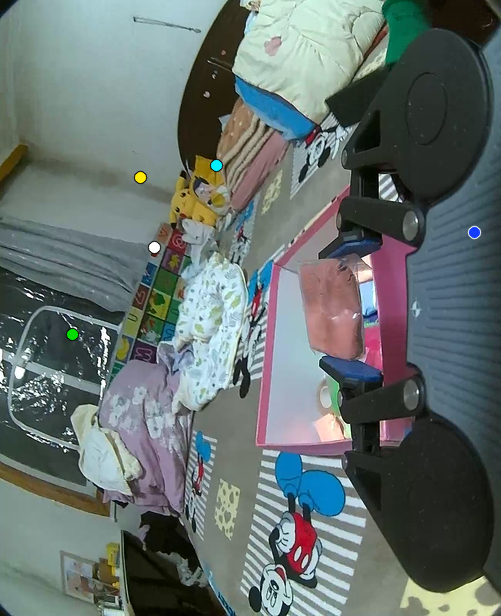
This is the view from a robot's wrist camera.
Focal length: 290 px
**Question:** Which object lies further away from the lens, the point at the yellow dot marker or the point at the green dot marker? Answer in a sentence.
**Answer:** Of the pair the point at the yellow dot marker and the point at the green dot marker, the one farther out is the point at the yellow dot marker.

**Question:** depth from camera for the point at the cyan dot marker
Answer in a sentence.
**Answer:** The distance from the camera to the point at the cyan dot marker is 5.1 feet.

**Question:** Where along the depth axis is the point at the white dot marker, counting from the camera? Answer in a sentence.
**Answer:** In camera coordinates, the point at the white dot marker has a depth of 6.1 feet.

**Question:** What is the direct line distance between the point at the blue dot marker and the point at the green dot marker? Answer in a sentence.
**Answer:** The distance separating the point at the blue dot marker and the point at the green dot marker is roughly 6.2 feet.

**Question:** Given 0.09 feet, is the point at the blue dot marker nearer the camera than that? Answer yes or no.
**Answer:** No

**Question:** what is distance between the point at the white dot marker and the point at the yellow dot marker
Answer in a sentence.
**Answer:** A string stretched from the point at the white dot marker to the point at the yellow dot marker would measure 2.0 feet.

